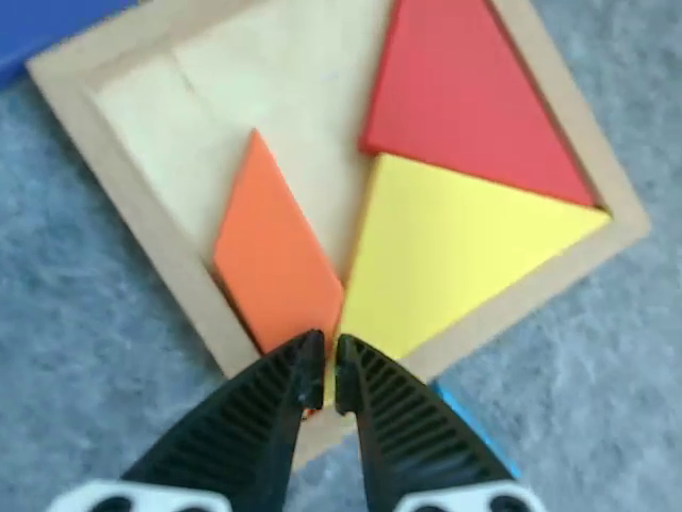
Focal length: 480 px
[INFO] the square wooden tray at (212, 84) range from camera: 11.8 cm
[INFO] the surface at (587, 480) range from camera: 14.3 cm
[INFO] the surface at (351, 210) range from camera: 12.5 cm
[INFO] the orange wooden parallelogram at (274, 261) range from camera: 11.6 cm
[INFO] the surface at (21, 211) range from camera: 11.7 cm
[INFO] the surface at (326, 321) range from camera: 11.8 cm
